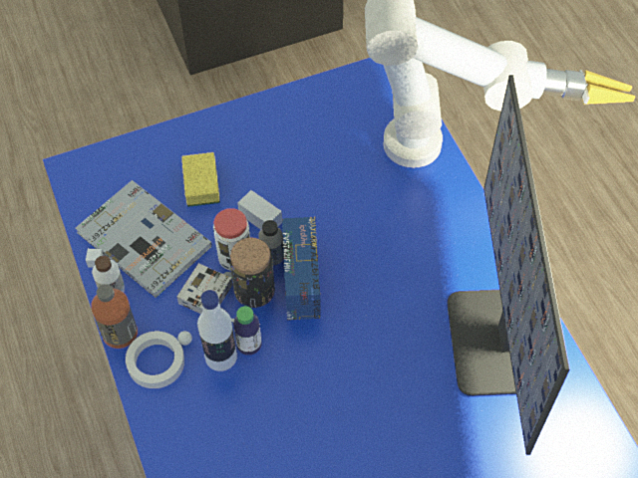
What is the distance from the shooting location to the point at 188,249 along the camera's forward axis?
208.0 cm

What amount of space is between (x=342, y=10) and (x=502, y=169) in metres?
1.683

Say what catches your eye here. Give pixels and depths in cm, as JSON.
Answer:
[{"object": "jar", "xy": [252, 272], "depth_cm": 191.4}, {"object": "bottle", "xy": [247, 332], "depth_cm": 189.9}]

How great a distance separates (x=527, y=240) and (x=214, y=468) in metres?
0.689

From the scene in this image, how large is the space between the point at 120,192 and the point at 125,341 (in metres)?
0.348

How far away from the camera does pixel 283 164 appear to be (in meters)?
2.212

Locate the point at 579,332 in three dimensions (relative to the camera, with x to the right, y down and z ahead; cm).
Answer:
(71.3, 25.5, 284.6)

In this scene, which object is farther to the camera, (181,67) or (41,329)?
(181,67)

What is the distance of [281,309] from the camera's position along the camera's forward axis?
6.648 ft

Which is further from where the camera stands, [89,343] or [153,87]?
[153,87]

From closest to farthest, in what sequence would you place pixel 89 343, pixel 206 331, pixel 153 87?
pixel 206 331 → pixel 89 343 → pixel 153 87

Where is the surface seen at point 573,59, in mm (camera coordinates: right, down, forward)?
(825, -583, 3374)

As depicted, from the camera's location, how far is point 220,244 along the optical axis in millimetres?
1995

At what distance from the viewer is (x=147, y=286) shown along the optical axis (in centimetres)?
203.5

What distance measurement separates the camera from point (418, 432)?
1889mm

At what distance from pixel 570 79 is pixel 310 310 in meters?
0.689

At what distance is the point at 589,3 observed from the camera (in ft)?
11.504

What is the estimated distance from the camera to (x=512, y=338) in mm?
1803
